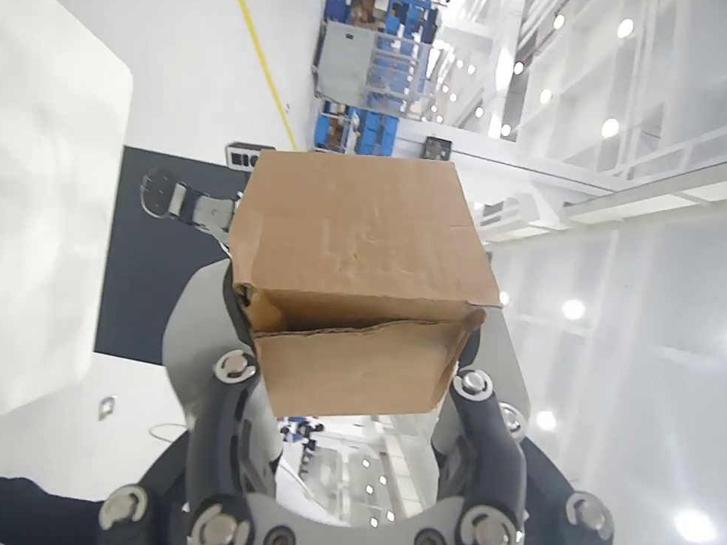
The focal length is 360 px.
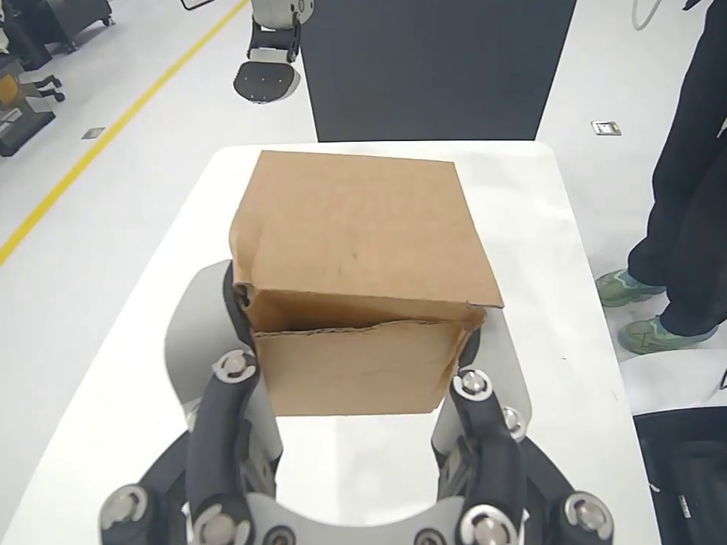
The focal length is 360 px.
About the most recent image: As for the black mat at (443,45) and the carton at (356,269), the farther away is the black mat.
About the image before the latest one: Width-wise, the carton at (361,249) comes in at 0.073 m.
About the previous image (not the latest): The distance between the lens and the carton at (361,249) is 0.105 m.
